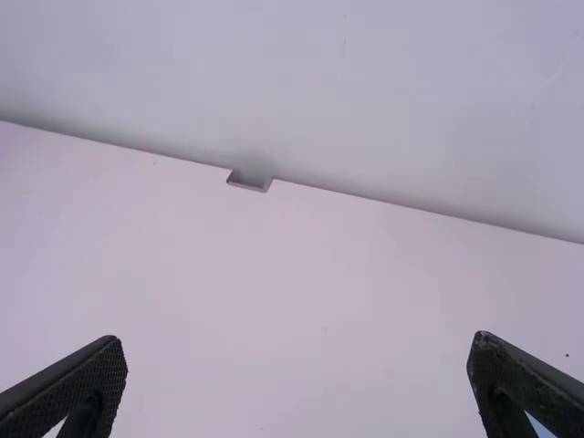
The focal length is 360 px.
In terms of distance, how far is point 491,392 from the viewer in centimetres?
8.4

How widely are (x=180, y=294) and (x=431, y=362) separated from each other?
0.28m

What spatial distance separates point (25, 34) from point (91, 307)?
406 millimetres

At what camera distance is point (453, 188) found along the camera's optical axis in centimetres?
47.6

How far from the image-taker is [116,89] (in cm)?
52.9

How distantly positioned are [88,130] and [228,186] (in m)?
0.29

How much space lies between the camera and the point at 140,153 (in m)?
0.57

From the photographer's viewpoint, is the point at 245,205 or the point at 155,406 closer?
the point at 155,406

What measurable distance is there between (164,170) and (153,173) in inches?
0.67

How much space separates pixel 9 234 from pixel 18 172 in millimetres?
130

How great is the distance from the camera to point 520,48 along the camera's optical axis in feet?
1.09

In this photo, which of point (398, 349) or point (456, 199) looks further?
point (456, 199)

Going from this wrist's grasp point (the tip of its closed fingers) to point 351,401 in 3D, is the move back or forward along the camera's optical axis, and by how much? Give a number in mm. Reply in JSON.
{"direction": "forward", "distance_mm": 245}

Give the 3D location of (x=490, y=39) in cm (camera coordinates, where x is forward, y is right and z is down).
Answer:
(33.6, 18.7, -17.4)

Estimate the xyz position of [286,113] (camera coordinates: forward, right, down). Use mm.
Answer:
(470, -8, -144)

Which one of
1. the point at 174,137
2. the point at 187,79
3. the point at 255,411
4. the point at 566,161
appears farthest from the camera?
the point at 174,137

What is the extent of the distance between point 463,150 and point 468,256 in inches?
5.22

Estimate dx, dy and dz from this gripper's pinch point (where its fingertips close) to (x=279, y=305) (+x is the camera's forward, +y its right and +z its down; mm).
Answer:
(309, -16, 57)

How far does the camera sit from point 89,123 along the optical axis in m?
0.60

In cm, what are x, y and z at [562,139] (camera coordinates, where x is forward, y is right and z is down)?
(38.4, 29.2, -9.1)

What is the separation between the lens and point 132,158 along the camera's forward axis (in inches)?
22.22

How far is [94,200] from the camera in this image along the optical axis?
505 millimetres

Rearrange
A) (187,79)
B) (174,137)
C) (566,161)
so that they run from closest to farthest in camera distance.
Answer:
(566,161)
(187,79)
(174,137)

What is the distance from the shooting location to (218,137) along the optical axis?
53.8 cm

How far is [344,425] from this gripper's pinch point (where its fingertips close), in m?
0.28

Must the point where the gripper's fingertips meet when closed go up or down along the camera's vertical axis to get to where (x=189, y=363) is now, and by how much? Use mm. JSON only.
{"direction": "down", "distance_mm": 108}

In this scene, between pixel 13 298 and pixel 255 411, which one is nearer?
pixel 255 411
